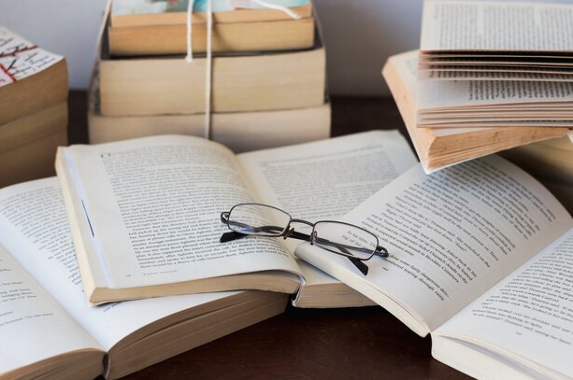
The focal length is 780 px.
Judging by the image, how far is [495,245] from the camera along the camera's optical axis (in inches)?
32.8

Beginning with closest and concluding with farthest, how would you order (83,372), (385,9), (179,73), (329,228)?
(83,372)
(329,228)
(179,73)
(385,9)

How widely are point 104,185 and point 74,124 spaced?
32 cm

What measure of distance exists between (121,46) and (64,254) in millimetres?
310

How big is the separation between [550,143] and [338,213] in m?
0.27

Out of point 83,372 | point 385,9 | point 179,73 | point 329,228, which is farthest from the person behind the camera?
point 385,9

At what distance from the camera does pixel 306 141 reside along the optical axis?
42.3 inches

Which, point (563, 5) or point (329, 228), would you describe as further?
point (563, 5)

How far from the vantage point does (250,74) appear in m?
1.02

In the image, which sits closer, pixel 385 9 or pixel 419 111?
pixel 419 111

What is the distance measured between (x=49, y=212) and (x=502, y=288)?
0.49 meters

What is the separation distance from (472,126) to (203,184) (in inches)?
11.9

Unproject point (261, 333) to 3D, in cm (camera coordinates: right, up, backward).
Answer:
(-3, -14, -78)

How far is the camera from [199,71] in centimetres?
100

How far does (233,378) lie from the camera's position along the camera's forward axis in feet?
2.36

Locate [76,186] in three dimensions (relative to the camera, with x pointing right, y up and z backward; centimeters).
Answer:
(-23, 0, -86)

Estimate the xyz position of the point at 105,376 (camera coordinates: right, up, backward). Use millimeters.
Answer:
(-162, -167, -699)

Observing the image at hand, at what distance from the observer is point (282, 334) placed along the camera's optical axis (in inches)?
30.6

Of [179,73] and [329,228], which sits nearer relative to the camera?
[329,228]

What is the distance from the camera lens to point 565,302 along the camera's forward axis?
739mm

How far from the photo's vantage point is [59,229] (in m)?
0.84

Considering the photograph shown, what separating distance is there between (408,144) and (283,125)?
0.19m

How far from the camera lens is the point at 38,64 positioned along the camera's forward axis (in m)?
0.92
